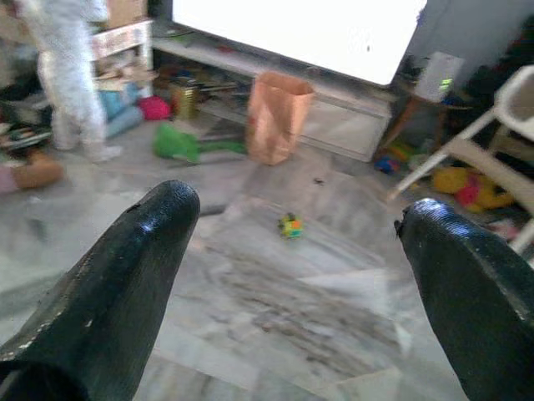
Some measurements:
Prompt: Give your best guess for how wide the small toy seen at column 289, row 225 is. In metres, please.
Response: The small toy seen at column 289, row 225 is roughly 0.081 m across.

